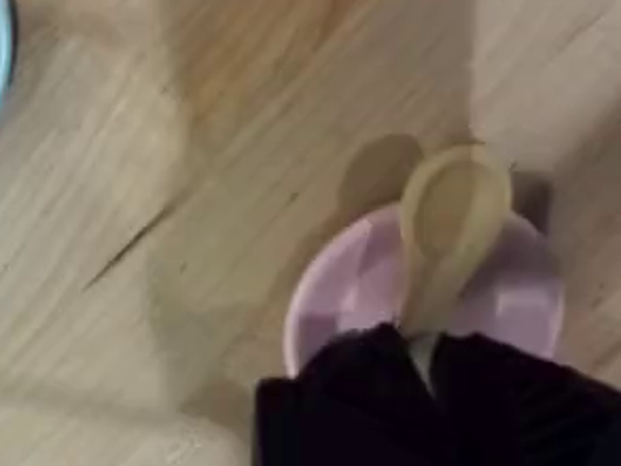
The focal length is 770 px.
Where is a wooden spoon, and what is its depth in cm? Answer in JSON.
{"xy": [450, 223], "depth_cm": 20.7}
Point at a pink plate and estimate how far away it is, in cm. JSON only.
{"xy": [333, 287], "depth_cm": 20.7}
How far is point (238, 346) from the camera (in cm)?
21.9
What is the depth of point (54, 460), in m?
0.227
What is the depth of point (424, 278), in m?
0.210
